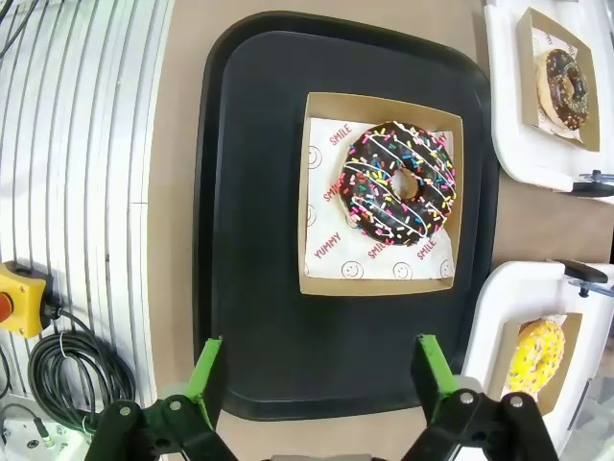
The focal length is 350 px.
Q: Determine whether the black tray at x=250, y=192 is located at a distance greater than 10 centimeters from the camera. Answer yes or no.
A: Yes
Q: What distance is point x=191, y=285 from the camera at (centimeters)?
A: 26.4 centimeters
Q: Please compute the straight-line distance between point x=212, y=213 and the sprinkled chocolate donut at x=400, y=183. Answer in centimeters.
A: 14.6 centimeters
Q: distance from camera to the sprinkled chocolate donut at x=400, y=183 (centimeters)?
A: 25.3 centimeters
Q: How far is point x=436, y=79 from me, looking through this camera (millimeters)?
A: 282 millimeters
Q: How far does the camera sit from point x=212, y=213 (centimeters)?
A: 26.1 centimeters
